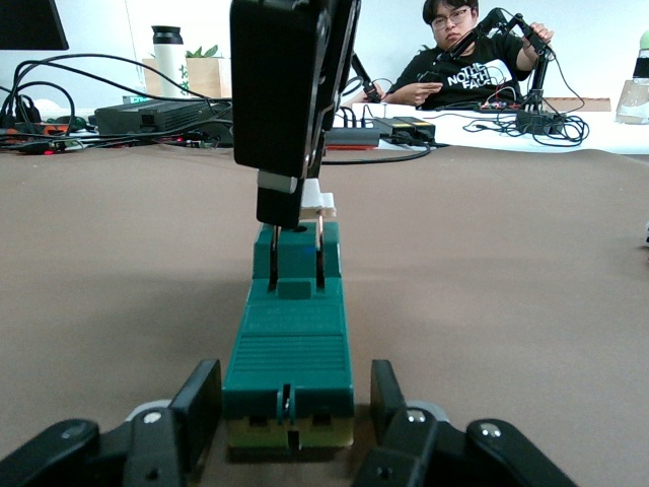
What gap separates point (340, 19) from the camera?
5.96 inches

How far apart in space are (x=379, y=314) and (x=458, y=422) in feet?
0.247

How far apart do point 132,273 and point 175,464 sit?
0.197m

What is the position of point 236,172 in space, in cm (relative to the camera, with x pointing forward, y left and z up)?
(48.8, 11.3, 9.3)

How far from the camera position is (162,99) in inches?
31.67

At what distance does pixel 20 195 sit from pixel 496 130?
86.8 cm

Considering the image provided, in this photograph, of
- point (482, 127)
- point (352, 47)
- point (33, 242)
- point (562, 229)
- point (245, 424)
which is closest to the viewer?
point (245, 424)

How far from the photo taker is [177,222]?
13.26 inches

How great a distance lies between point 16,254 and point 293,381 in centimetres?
26.2

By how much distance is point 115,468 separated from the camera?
0.335ft

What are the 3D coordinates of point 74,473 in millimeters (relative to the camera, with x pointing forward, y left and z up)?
(97, 63, -56)

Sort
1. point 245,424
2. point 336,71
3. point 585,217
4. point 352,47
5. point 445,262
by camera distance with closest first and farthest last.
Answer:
point 245,424 → point 336,71 → point 352,47 → point 445,262 → point 585,217

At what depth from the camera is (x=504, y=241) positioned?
0.302 meters

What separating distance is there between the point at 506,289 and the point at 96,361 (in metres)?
0.225

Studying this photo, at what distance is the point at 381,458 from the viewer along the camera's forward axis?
89 mm

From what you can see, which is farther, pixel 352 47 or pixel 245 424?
pixel 352 47

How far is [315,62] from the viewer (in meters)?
0.128

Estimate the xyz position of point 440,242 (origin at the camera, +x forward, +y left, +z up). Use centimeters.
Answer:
(30.2, -8.7, 0.4)

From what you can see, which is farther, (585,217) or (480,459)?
(585,217)

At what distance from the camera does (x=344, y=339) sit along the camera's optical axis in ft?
0.484

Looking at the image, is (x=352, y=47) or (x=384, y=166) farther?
(x=384, y=166)

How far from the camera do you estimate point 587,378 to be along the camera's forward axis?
0.170 metres

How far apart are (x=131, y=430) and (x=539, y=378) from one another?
6.29 inches
